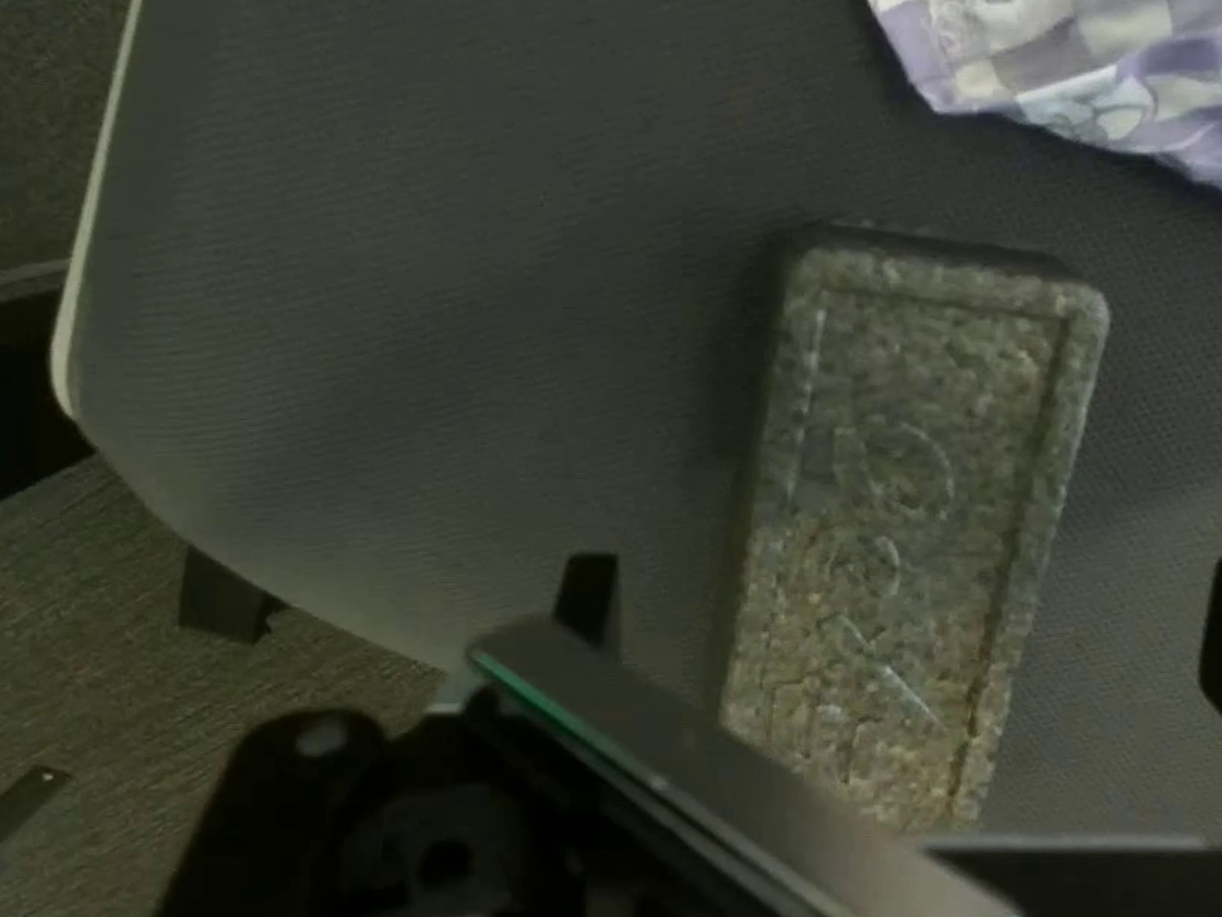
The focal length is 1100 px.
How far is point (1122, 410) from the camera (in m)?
0.20
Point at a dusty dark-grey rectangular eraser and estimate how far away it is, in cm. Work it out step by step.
Pixel: (941, 334)
Opposite edges: (750, 502), (1045, 557)
Span in pixels = sqrt((1045 - 750)^2 + (557 - 502)^2) = 300 px
True span ≈ 5.0 cm
Distance = focal length * true span / span in pixels = 1100 * 5.0 / 300 = 18.3 cm
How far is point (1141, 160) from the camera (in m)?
0.19
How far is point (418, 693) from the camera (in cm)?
109.7
